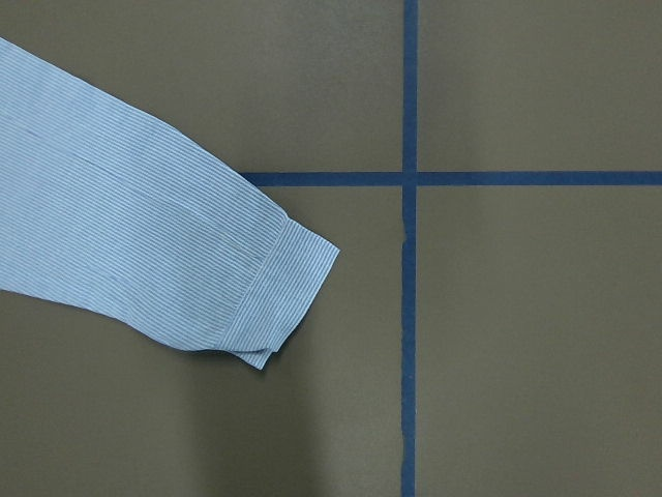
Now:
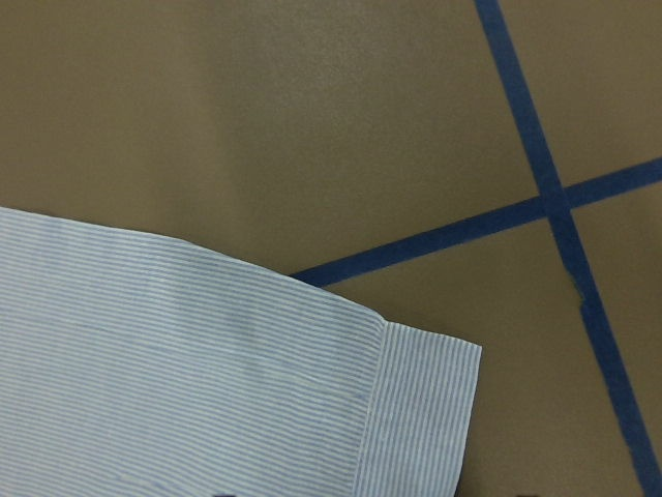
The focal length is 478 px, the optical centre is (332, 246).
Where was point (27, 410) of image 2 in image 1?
[35, 207]
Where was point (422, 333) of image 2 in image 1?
[307, 232]
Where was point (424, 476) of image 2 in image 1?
[281, 313]
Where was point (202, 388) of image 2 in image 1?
[160, 226]
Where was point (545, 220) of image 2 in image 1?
[400, 187]
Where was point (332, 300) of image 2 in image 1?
[260, 196]
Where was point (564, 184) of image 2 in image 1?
[418, 170]
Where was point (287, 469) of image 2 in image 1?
[200, 288]
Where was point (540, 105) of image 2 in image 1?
[420, 118]
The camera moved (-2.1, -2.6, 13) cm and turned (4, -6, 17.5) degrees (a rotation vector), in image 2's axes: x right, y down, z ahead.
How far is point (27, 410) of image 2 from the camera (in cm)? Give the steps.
Match in image 1: (35, 207)
Lens distortion: small
With the camera's turn undone = (35, 207) rotated by (-4, 6, -17.5) degrees = (106, 320)
Parallax in y = 320 - 410 = -90 px
Pixels from centre = 320 - 246 = 74 px
Depth = (focal length * move down - pixels from centre * move ahead) / parallax = (478 * (-2.6) - 74 * 13) / (-90) = (-1242.8 - 962) / (-90) = -2204.8 / (-90) = 24.5 cm
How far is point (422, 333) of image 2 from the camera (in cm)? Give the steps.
Match in image 1: (307, 232)
Lens distortion: small
With the camera's turn undone = (307, 232) rotated by (-4, 6, -17.5) degrees = (358, 265)
Parallax in y = 265 - 333 = -68 px
Pixels from centre = 265 - 246 = 19 px
Depth = (focal length * move down - pixels from centre * move ahead) / parallax = (478 * (-2.6) - 19 * 13) / (-68) = (-1242.8 - 247) / (-68) = -1489.8 / (-68) = 21.9 cm
